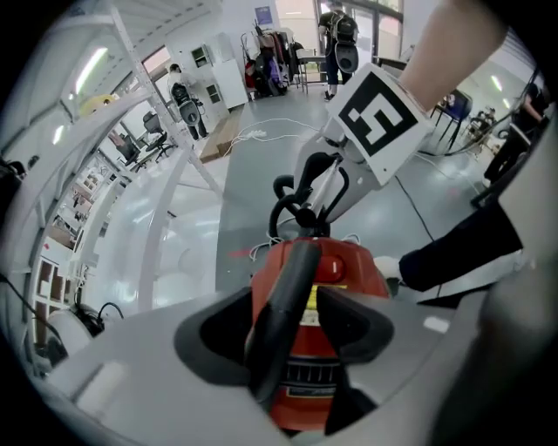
What's the camera depth reading for pixel (364, 233) in cm?
59.6

Point to the red canister vacuum cleaner, then give the depth in cm. Answer n/a if you can't see it.
(348, 270), 14.9 cm

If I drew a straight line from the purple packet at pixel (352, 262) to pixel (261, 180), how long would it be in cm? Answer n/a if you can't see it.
n/a

